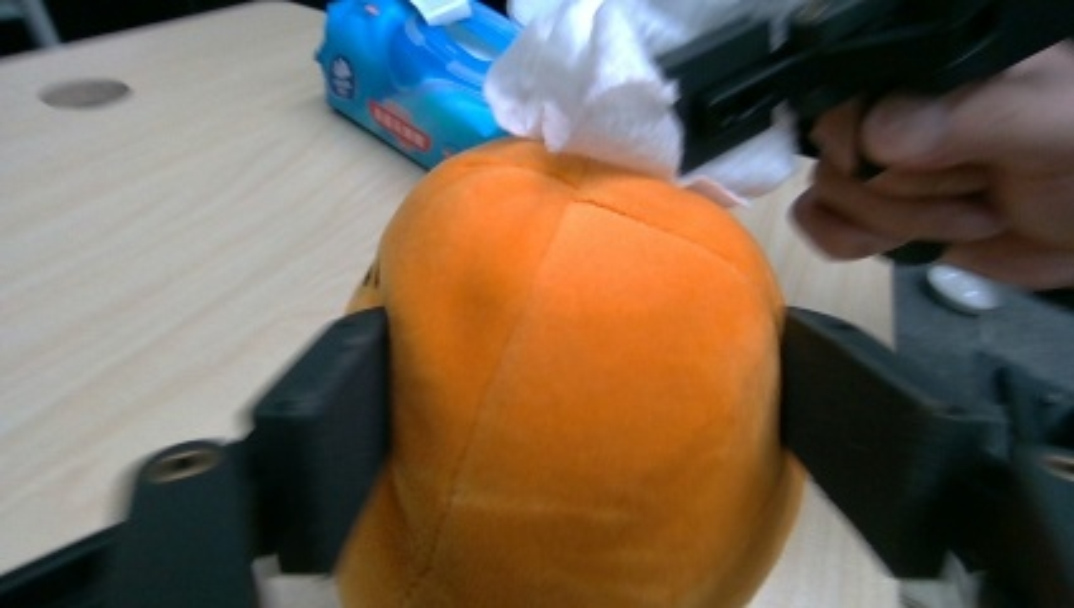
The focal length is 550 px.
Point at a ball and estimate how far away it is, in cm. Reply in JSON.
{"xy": [576, 381], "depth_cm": 7.6}
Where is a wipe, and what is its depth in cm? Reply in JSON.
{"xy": [588, 82], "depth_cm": 9.8}
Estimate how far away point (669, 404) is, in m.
0.076
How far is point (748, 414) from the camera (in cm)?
8.0
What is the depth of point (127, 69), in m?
0.401
